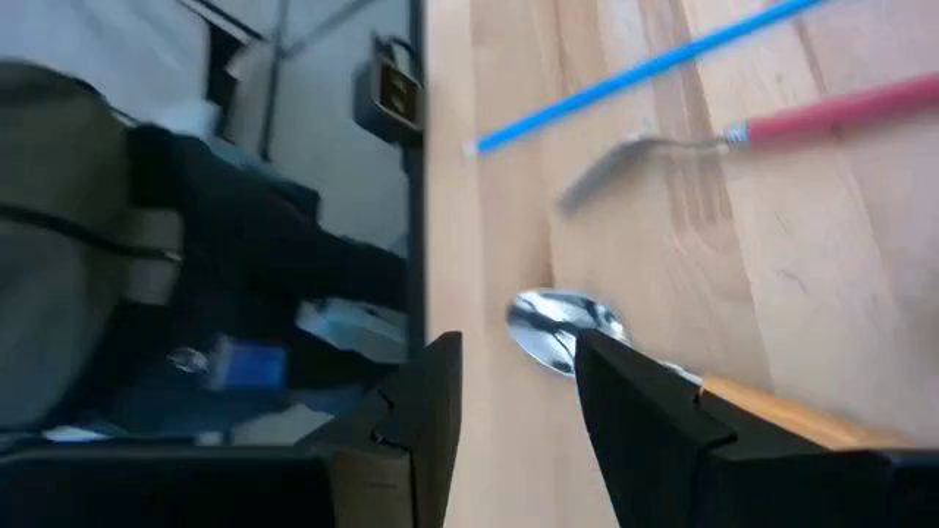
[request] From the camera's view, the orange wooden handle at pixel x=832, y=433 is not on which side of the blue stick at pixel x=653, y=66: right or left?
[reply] Left
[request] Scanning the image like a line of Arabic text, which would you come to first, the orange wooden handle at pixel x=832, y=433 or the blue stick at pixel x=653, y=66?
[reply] The orange wooden handle
